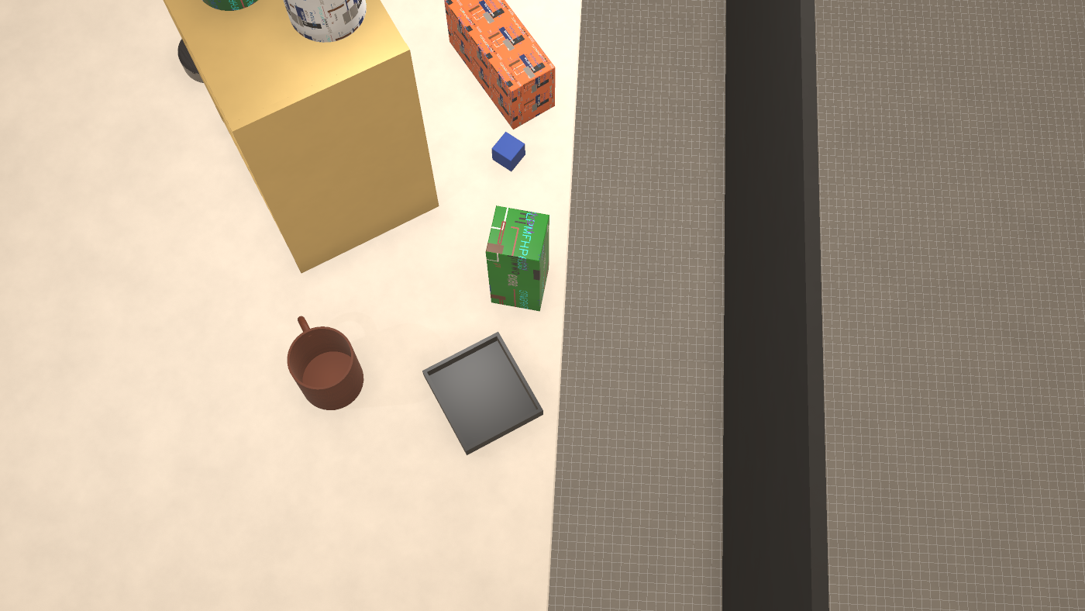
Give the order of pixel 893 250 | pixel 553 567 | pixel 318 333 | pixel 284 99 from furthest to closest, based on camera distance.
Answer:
1. pixel 893 250
2. pixel 553 567
3. pixel 318 333
4. pixel 284 99

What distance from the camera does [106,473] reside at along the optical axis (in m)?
1.622

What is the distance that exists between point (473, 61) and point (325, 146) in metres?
0.404

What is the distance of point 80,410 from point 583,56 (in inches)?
53.84

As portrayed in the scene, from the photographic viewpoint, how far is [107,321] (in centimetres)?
169.8

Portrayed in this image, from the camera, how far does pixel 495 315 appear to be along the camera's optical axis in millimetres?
1700

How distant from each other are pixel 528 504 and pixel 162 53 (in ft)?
2.890

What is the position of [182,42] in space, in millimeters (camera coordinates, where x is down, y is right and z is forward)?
(-390, -533, 1817)

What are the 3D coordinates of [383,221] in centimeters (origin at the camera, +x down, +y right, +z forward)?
(-11.7, -22.2, 171.2)

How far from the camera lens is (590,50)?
8.585 ft

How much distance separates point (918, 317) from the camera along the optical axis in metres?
2.401

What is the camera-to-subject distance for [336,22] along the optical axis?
1.346 metres

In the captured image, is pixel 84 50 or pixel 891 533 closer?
pixel 84 50

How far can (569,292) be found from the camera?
2.420m

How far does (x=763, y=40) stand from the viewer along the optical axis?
6.797 feet

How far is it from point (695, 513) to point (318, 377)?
886 millimetres

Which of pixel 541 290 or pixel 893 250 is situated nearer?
pixel 541 290
